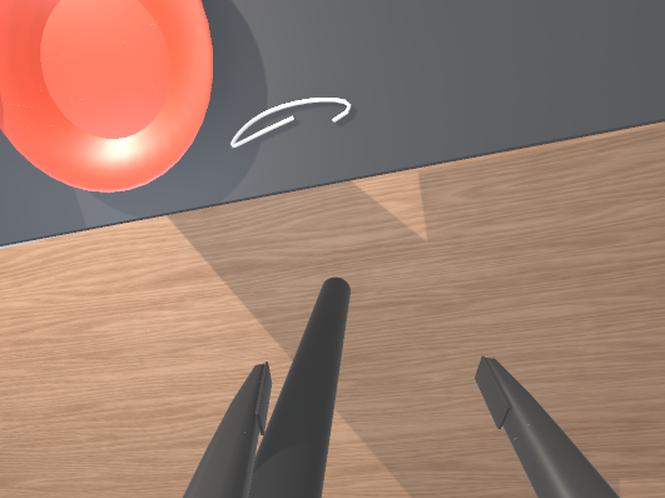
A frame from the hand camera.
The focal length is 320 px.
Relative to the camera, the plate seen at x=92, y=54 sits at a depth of 221 mm.
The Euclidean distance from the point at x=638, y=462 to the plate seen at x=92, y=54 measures 1559 mm.
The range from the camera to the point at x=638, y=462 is 1011 mm.
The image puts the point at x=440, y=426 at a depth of 1055 mm.
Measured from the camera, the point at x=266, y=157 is 231 mm away.
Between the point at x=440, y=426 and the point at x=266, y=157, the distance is 1108 mm.
